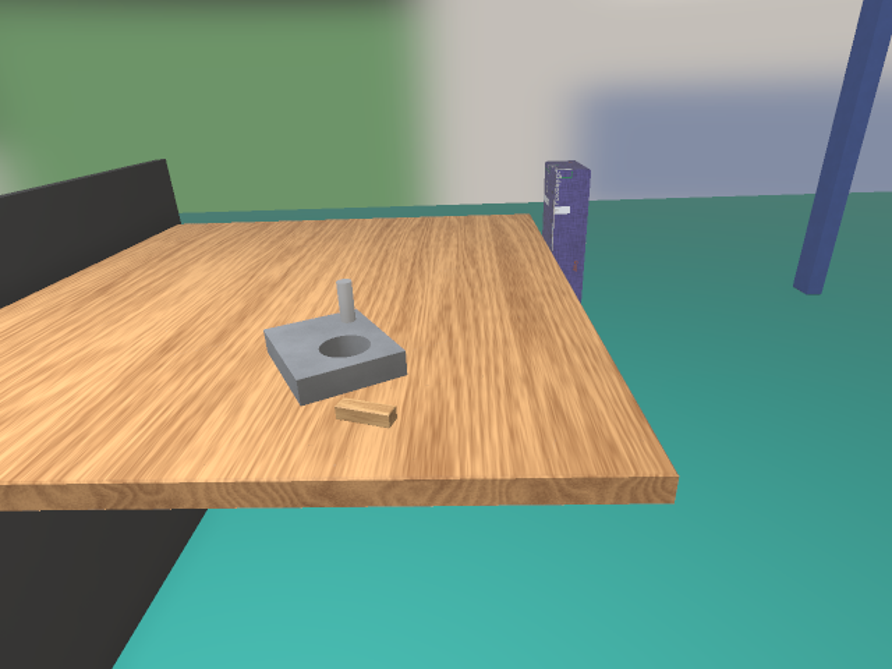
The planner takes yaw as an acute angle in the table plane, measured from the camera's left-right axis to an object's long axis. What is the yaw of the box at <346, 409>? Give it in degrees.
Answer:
around 19°
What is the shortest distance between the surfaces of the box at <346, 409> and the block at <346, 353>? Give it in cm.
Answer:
around 2.9 centimetres
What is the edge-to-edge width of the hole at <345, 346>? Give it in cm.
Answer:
around 5.4 centimetres
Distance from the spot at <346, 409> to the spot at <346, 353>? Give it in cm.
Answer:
around 12.6 centimetres
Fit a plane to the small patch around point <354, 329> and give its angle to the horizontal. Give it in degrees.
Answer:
around 2°
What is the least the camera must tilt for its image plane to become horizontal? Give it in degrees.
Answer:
around 66°
